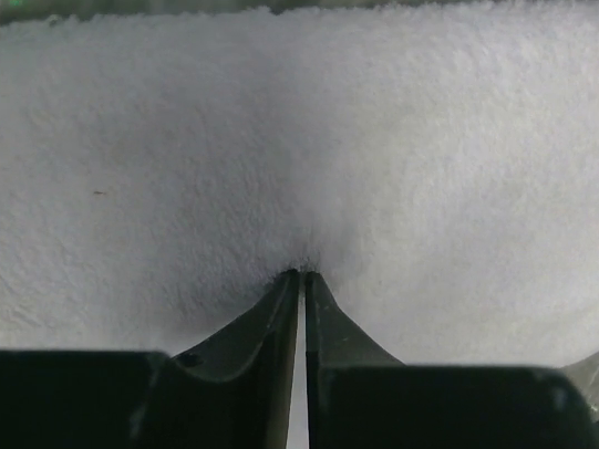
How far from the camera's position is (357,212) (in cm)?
14.3

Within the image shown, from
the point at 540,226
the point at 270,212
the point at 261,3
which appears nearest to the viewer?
the point at 261,3

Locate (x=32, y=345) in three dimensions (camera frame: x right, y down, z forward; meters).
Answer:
(-0.077, 0.035, 0.127)

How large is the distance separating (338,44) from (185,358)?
86mm

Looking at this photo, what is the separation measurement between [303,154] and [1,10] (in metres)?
0.075

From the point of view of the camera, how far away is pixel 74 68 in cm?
9.9

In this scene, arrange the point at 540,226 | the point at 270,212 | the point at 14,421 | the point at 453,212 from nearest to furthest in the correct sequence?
the point at 14,421 → the point at 270,212 → the point at 453,212 → the point at 540,226

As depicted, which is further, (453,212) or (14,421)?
(453,212)

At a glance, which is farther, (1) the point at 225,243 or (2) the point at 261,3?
(1) the point at 225,243

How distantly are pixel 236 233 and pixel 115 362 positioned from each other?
97mm

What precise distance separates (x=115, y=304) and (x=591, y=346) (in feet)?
0.923

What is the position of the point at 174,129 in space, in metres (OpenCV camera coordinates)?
(-0.032, -0.024, 0.111)

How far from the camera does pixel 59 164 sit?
0.107m

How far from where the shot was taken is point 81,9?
96mm

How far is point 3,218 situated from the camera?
10.8 cm

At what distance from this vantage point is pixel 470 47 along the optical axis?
0.126 m

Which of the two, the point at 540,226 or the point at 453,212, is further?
the point at 540,226

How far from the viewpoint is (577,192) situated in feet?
0.569

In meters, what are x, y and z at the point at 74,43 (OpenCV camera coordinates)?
(-0.050, -0.040, 0.097)

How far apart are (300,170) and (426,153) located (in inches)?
1.70

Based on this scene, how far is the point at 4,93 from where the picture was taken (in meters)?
0.097

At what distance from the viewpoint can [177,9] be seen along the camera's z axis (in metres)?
0.102

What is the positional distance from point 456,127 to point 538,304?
0.391 feet
